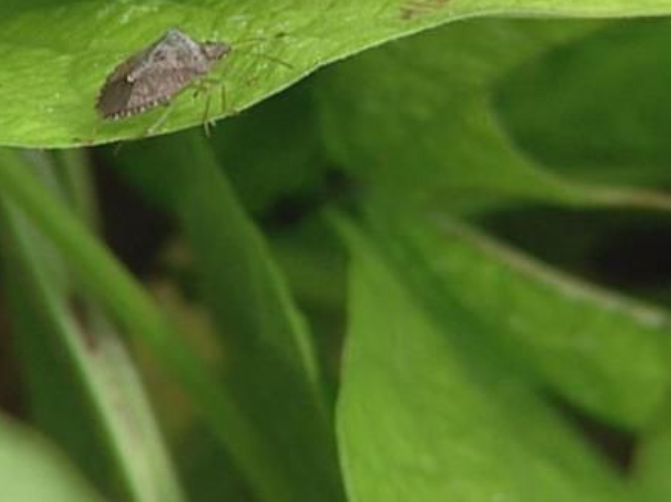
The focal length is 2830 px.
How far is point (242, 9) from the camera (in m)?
0.284
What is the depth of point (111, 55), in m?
0.280
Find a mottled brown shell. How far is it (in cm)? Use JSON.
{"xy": [157, 74], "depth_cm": 27.4}
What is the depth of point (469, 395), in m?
0.318
